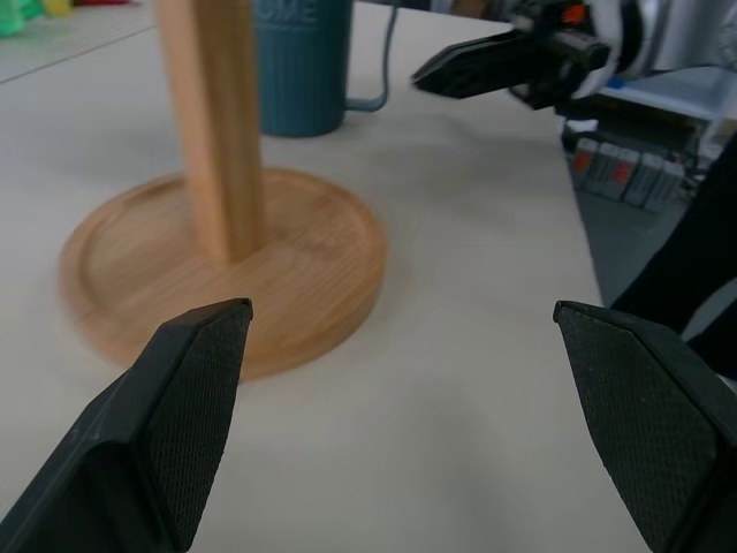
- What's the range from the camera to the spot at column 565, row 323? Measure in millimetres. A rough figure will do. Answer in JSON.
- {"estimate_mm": 99}
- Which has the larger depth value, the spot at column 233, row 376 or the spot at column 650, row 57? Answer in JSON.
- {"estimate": "spot at column 650, row 57"}
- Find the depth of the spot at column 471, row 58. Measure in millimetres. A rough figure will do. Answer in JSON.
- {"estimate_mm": 274}
